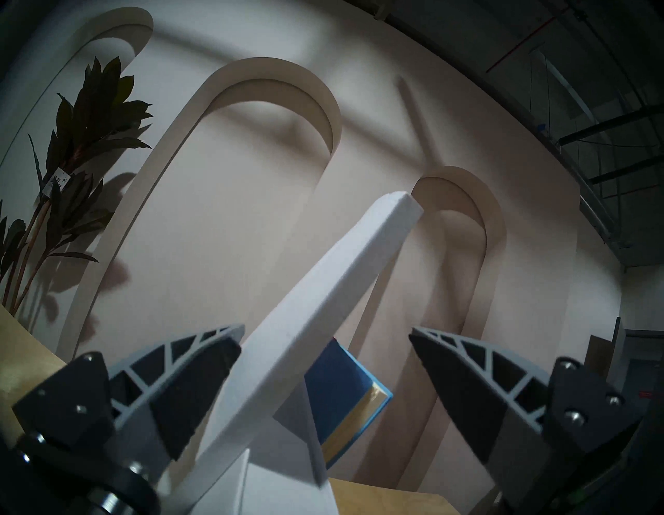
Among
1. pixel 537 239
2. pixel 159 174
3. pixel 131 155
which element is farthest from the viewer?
pixel 537 239

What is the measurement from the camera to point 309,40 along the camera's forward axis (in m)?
1.38

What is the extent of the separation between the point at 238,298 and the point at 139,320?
0.52 metres

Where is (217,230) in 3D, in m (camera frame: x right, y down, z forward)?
(-0.595, -0.140, 1.326)

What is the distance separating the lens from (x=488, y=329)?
1469 millimetres

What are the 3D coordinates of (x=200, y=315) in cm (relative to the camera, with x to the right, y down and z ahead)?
(-66.1, 30.3, 125.9)

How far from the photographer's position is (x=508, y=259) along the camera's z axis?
5.157 ft

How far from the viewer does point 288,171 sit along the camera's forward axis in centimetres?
145.6

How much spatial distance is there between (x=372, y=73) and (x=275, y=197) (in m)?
1.00

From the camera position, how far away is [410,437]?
1.47 m

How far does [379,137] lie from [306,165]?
46.0cm

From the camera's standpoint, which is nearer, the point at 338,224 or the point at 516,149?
the point at 338,224

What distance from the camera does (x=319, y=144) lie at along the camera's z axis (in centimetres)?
152.5

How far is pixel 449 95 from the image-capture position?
1611mm

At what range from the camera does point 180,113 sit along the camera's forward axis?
1.16 meters

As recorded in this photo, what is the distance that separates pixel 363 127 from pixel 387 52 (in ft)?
2.23

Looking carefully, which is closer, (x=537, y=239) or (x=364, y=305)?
(x=364, y=305)

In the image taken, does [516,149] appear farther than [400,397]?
Yes

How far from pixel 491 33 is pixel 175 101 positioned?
358.3 cm

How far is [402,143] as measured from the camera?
1455mm

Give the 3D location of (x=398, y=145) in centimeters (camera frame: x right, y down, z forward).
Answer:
(41.1, -66.0, 144.5)

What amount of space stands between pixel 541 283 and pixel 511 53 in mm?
3009

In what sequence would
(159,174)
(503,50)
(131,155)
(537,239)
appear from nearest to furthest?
(131,155), (159,174), (537,239), (503,50)
